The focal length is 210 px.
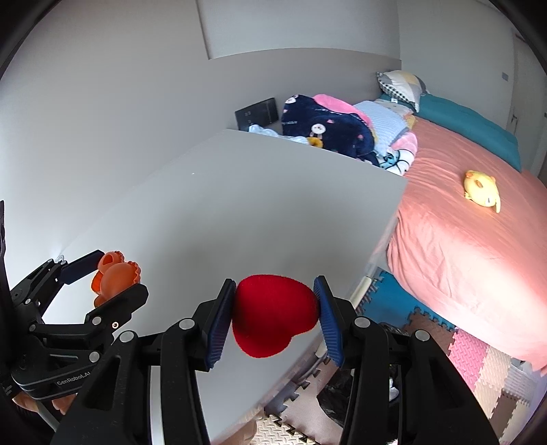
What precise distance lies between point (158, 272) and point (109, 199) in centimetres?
30.3

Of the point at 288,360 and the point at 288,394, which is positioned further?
the point at 288,394

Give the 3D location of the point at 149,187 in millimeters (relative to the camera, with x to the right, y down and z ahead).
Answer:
(-269, -94, 388)

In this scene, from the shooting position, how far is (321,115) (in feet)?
1.781

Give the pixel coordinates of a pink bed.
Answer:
[479,260]

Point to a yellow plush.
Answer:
(480,187)

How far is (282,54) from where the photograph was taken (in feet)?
1.751

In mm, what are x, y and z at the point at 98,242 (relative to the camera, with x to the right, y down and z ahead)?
(-342, 21, 299)

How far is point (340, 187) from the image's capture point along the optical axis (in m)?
0.302

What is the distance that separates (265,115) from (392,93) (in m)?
1.328

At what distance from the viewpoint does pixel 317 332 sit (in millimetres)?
175

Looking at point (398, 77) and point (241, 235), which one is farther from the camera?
point (398, 77)

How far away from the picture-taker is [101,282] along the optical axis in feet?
0.389

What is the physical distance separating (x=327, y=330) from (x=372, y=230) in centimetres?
18.7

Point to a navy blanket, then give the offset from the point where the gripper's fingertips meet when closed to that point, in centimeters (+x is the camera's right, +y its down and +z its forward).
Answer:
(328, 132), offset (14.7, -30.9, 39.0)

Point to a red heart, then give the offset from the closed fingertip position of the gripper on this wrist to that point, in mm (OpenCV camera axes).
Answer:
(274, 315), offset (-2, 4, -32)

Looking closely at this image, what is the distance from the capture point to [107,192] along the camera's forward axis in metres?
0.365

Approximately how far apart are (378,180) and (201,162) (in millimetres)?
355

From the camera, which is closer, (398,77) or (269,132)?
(269,132)

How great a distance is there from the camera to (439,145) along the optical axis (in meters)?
0.895

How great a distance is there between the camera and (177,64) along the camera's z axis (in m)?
0.339
